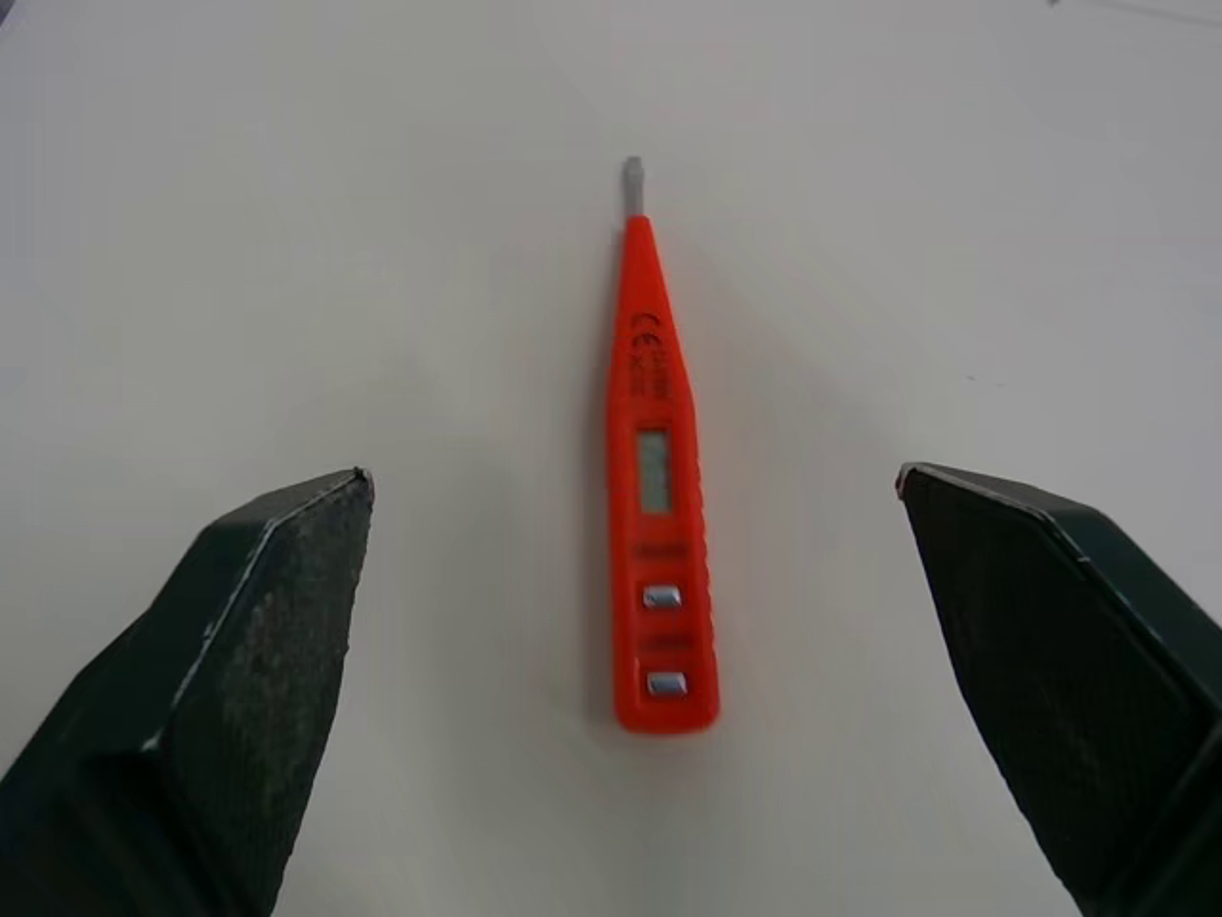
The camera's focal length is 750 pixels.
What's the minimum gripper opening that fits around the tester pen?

Roughly 1.6 centimetres

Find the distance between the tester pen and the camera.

Roughly 13.5 centimetres

